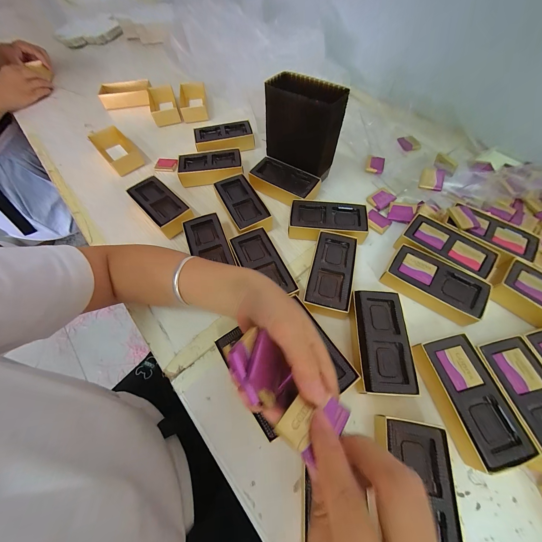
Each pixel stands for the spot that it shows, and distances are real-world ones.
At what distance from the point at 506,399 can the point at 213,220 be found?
15.82 inches

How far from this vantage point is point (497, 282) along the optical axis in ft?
0.94

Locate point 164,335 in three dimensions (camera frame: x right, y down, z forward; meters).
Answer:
(-0.139, 0.084, 0.298)

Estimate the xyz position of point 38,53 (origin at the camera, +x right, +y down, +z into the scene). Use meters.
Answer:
(-0.658, -0.614, 0.645)

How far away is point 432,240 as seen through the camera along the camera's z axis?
12.59 inches

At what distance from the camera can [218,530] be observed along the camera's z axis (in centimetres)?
30.6

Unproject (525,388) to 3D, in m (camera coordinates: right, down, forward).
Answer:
(0.258, 0.119, 0.231)

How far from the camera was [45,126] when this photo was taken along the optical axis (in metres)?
0.56

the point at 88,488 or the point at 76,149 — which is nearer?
the point at 88,488

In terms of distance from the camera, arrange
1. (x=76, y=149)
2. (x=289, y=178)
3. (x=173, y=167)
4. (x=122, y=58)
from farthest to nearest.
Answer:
(x=122, y=58), (x=76, y=149), (x=173, y=167), (x=289, y=178)

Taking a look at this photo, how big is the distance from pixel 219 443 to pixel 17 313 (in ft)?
0.72

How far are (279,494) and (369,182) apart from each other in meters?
0.45

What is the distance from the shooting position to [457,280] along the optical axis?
28.6 centimetres

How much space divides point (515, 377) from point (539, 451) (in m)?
0.06

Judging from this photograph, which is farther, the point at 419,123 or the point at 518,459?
the point at 419,123

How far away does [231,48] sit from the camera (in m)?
0.56

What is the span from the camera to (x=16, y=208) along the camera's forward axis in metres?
0.65

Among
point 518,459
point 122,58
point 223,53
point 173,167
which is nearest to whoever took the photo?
point 518,459

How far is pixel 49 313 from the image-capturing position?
8.53 inches

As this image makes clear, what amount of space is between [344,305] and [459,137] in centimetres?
44.8

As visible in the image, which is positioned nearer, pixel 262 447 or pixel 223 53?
pixel 262 447

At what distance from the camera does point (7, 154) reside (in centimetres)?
62.5

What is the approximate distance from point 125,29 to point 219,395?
1185mm
